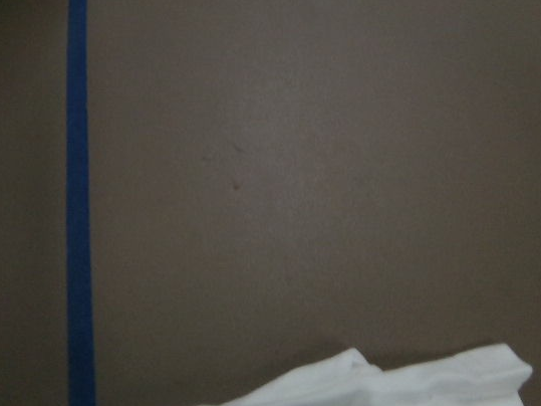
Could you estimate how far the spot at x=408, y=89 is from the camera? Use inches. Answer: 11.6
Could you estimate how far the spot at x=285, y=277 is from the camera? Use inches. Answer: 9.0
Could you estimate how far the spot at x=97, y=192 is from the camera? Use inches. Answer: 9.5
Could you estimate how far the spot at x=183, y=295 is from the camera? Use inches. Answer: 8.7
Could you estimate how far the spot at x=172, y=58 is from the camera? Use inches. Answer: 11.4
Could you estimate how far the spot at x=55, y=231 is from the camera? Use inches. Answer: 9.0
